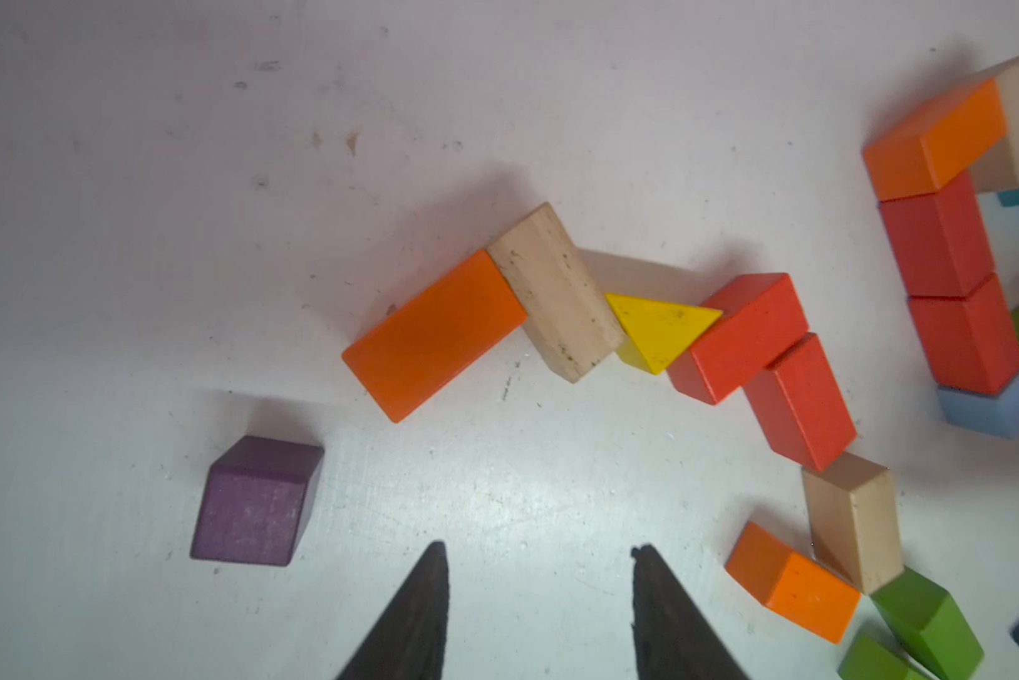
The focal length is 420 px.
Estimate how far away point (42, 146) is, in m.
0.134
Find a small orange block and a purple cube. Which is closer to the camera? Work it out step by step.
Small orange block: at (795, 588), depth ≈ 20.6 cm
Purple cube: at (260, 486), depth ≈ 13.5 cm
Depths: 13.5 < 20.6
Answer: purple cube
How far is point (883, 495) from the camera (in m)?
0.217
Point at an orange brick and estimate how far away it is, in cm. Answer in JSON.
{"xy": [954, 128], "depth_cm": 20.8}
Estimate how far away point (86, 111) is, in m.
0.137
